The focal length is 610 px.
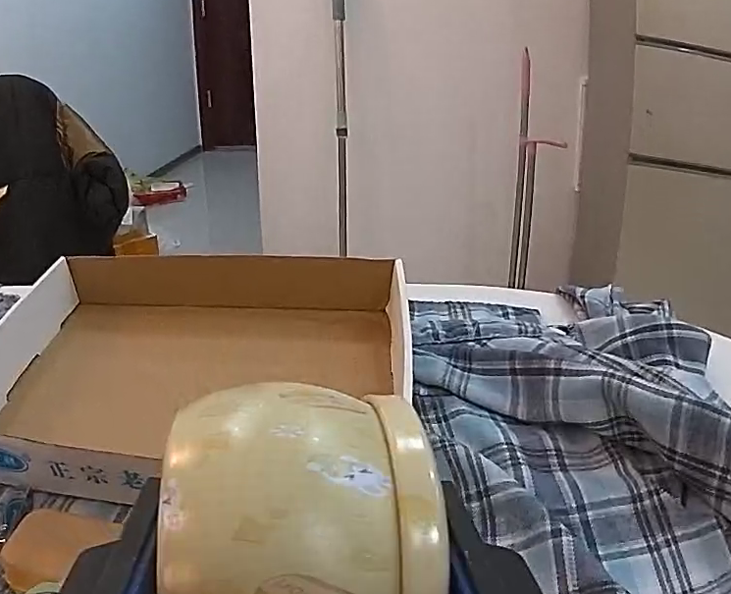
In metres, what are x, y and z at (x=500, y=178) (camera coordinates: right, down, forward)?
(0.385, -0.335, 1.654)

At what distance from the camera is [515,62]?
59.93 inches

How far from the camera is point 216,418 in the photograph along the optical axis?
3.88 inches

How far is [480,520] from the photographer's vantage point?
26.0cm

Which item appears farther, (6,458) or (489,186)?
(489,186)

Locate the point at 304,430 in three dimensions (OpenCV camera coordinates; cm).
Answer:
(-1.0, 2.2, 9.8)

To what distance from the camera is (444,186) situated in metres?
1.69

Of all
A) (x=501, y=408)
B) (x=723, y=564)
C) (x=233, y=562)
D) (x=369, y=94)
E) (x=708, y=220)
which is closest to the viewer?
(x=233, y=562)

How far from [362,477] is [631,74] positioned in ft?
4.07

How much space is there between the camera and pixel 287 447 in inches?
3.69

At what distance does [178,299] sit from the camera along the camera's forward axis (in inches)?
15.89

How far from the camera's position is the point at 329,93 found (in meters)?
1.63

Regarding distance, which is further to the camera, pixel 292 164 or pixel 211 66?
pixel 211 66

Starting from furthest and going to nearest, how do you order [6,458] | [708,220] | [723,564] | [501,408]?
[708,220] → [501,408] → [6,458] → [723,564]

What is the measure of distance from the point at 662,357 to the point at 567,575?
0.17m

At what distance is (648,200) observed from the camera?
1170 mm

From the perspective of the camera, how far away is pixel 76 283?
400mm

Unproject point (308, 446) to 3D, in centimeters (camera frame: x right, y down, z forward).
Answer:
(-0.9, 2.4, 9.5)

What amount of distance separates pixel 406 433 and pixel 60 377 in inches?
12.01

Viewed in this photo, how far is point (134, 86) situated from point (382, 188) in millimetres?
2357

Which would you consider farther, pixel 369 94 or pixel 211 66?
pixel 211 66

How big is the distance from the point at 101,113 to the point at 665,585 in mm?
3370

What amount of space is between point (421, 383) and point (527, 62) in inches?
46.69
